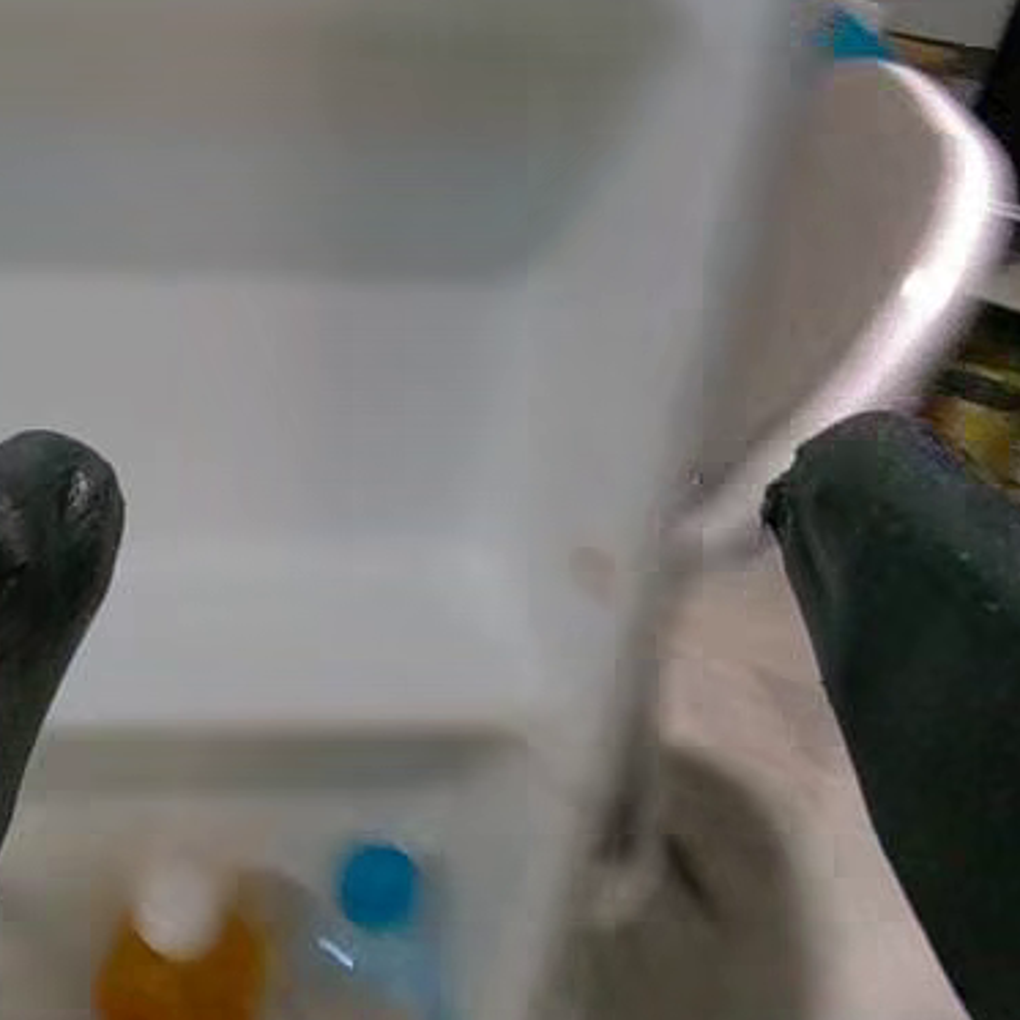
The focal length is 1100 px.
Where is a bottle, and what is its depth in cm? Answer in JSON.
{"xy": [179, 994], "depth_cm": 39.6}
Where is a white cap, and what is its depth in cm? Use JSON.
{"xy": [179, 892], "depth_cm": 39.8}
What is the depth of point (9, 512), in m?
0.081
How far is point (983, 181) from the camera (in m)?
0.431
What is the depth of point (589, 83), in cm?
24.9
